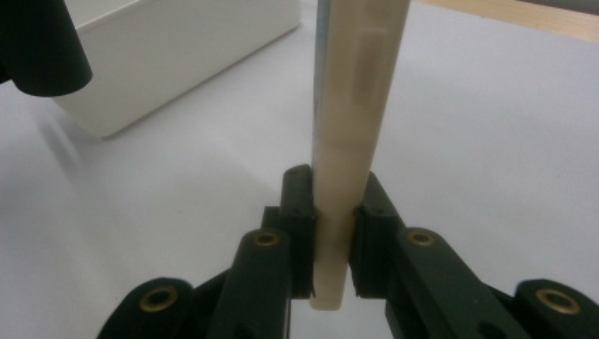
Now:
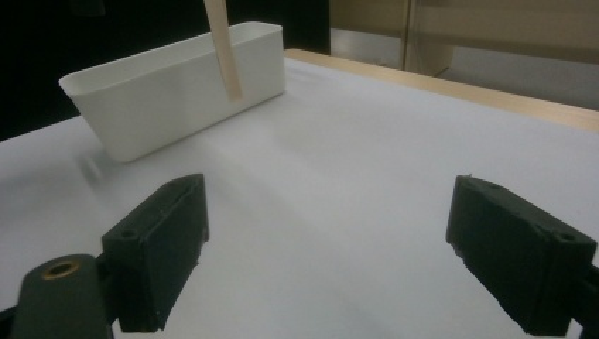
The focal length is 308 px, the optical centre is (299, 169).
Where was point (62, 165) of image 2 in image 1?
[27, 141]
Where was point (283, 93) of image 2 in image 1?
[298, 28]
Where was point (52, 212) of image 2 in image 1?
[20, 211]
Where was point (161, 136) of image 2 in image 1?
[146, 98]
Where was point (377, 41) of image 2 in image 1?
out of view
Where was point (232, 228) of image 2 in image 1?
hidden
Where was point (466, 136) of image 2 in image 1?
[558, 89]
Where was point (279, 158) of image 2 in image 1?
[304, 127]
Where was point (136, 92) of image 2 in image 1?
[100, 42]
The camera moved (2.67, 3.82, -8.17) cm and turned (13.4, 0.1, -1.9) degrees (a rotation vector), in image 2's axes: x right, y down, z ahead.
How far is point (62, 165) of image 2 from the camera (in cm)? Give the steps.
Match in image 1: (27, 141)
Lens distortion: small
Without the rotation = (27, 141) rotated by (-13.4, -0.1, 1.9) degrees = (25, 204)
Parallax in y = 204 - 165 = 39 px
Pixels from centre = 204 - 169 = 35 px
Depth = (focal length * move down - pixels from centre * move ahead) / parallax = (308 * 3.82 - 35 * (-8.17)) / 39 = (1176.56 - (-285.95)) / 39 = 1462.51 / 39 = 37.5 cm
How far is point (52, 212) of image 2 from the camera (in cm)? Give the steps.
Match in image 1: (20, 211)
Lens distortion: small
Without the rotation = (20, 211) rotated by (-13.4, -0.1, 1.9) degrees = (0, 278)
Parallax in y = 278 - 212 = 66 px
Pixels from centre = 278 - 169 = 109 px
Depth = (focal length * move down - pixels from centre * move ahead) / parallax = (308 * 3.82 - 109 * (-8.17)) / 66 = (1176.56 - (-890.53)) / 66 = 2067.09 / 66 = 31.3 cm
